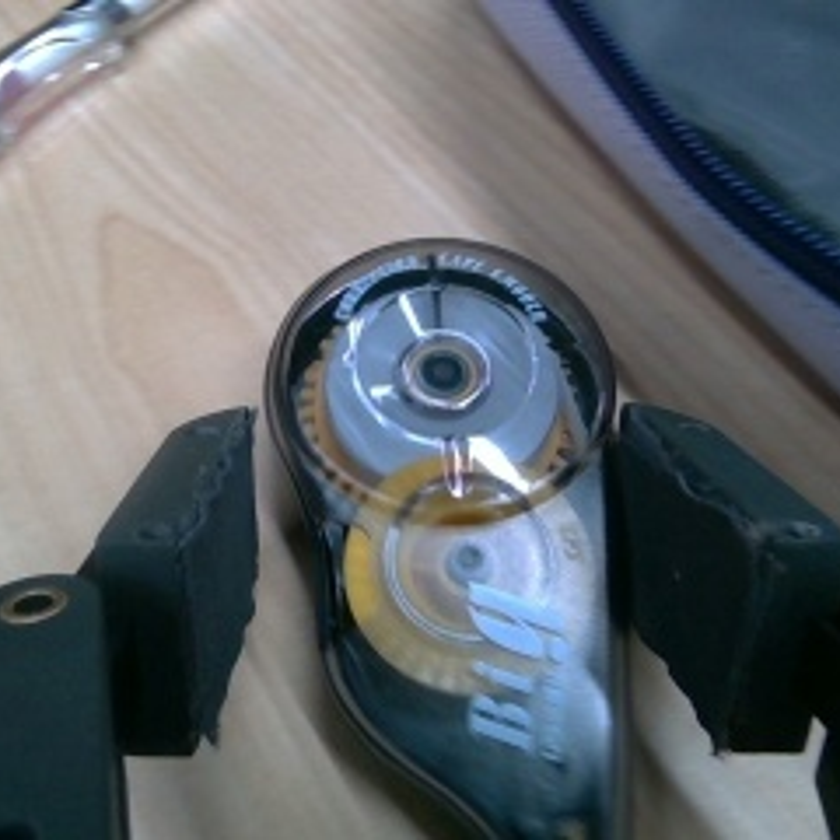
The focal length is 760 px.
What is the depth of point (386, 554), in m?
0.085
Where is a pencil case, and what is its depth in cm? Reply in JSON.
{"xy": [778, 113], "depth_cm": 13.3}
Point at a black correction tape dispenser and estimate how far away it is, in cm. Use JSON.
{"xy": [439, 376], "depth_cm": 9.5}
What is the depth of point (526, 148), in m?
0.149
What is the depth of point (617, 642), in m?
0.082
